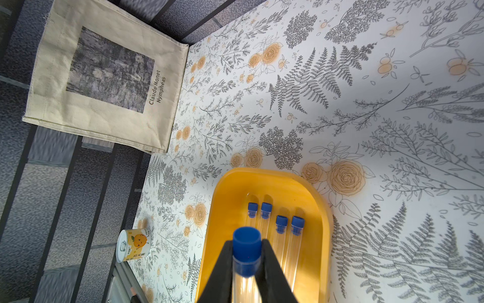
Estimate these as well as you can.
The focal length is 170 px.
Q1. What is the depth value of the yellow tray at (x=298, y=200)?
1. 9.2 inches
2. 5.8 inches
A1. 1

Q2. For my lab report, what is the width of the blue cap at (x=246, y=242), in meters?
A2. 0.014 meters

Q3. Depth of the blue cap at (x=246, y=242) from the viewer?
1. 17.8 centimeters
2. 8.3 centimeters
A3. 2

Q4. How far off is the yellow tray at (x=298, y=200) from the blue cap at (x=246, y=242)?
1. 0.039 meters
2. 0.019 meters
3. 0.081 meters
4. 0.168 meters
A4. 4

